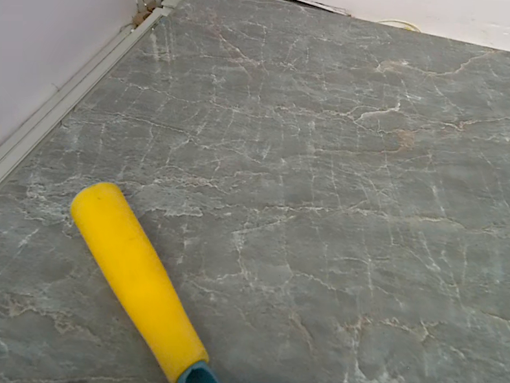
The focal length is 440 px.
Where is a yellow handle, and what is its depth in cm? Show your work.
Pixel: (121, 248)
Edge pixels: (87, 188), (188, 368)
Size in pixels = sqrt((188 - 87)^2 + (368 - 188)^2) = 206 px
True size ≈ 9.7 cm
Depth = focal length * true size / size in pixels = 440 * 9.7 / 206 = 20.7 cm
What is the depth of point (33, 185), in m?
0.247
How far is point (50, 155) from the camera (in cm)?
26.3
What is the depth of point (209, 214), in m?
0.245
